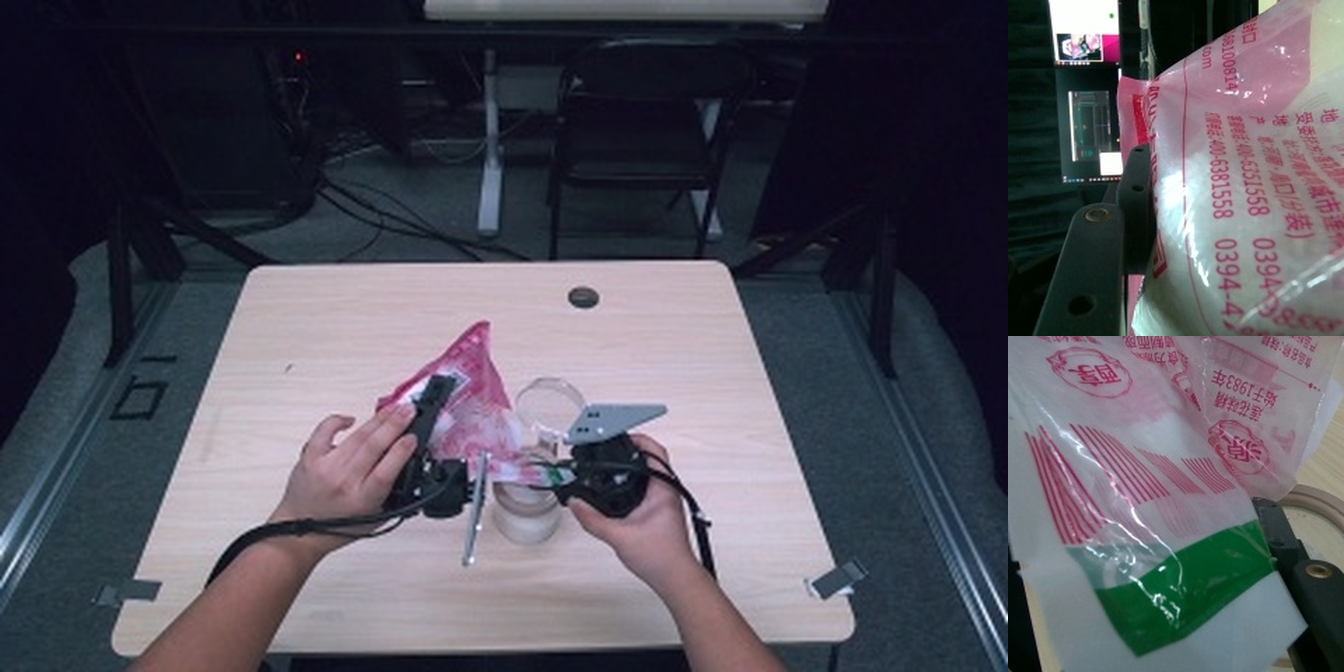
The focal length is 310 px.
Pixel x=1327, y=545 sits 13 cm from the camera.
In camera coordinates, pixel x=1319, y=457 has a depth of 26 cm.
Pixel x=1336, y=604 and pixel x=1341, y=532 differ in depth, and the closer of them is pixel x=1336, y=604.
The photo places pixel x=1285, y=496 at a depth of 14 cm.
